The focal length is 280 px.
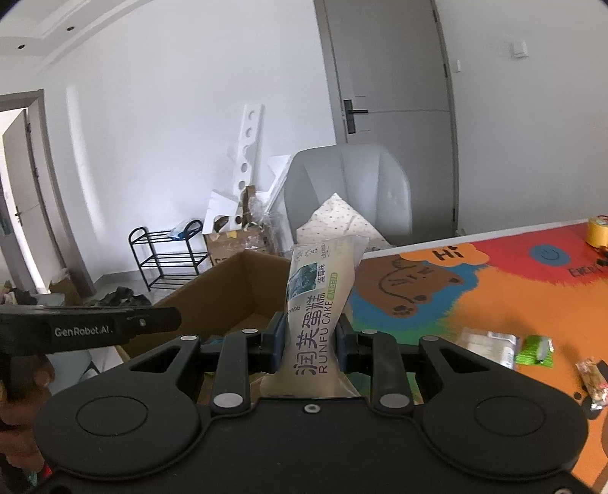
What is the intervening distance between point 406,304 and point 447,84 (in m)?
1.945

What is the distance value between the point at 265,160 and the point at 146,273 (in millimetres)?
1414

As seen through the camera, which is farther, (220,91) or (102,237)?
(102,237)

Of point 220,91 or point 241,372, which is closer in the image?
point 241,372

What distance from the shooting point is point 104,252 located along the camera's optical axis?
214.8cm

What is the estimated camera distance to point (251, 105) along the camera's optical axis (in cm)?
168.9

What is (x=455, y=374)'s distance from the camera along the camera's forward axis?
0.063 m

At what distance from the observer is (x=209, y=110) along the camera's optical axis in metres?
1.702

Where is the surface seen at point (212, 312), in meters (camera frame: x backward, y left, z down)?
(-0.342, 0.127, 0.078)

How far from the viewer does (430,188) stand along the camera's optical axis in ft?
6.385

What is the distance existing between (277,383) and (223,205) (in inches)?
67.33

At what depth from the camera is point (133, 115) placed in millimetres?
1673

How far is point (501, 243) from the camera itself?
0.491 metres

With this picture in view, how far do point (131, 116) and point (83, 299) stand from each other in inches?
69.27

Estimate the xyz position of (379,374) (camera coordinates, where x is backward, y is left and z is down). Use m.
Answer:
(-0.069, -0.018, 0.033)

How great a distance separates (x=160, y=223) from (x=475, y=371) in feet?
7.709

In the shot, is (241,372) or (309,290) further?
(309,290)

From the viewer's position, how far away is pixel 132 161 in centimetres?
182.1

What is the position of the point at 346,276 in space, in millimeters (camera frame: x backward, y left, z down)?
(-142, -17, 13)

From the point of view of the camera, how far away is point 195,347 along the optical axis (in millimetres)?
83

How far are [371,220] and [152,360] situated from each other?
3.549 feet

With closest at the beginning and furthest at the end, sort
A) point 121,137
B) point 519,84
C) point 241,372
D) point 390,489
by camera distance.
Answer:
1. point 390,489
2. point 241,372
3. point 519,84
4. point 121,137

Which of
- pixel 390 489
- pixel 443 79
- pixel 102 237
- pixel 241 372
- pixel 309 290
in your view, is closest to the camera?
pixel 390 489
